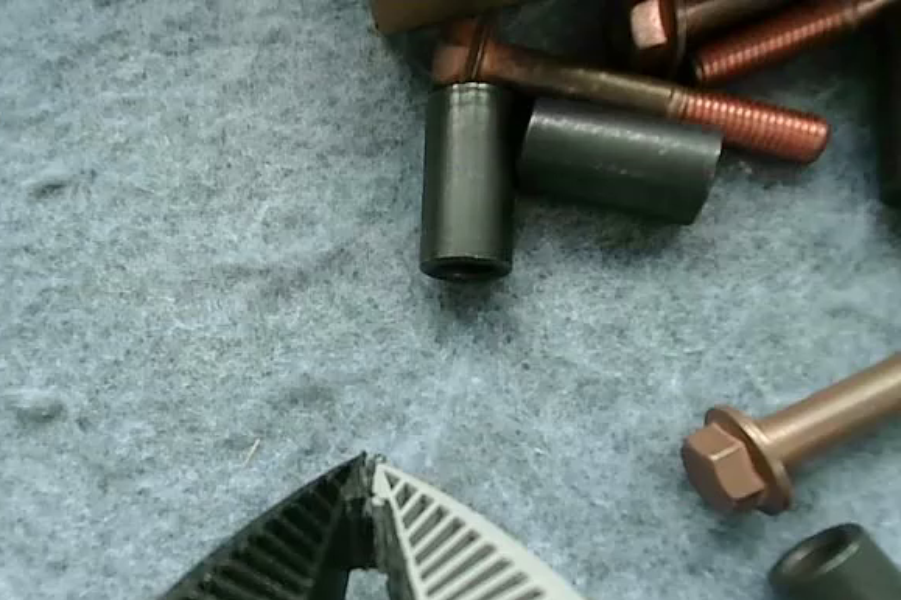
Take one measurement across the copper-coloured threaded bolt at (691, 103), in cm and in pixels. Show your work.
Actual size: about 7.3 cm
Edge pixels: (440, 49), (828, 133)
Apparent size = sqrt((828 - 440)^2 + (133 - 49)^2) = 397 px
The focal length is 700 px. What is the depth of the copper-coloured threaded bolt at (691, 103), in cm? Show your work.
Distance from the camera = focal length * actual size / apparent size = 700 * 7.3 / 397 = 12.9 cm
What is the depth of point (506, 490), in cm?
13.6
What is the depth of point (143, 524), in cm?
14.6
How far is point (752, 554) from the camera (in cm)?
12.9
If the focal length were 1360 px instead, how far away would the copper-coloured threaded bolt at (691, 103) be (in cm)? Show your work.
Distance from the camera = focal length * actual size / apparent size = 1360 * 7.3 / 397 = 25.0 cm
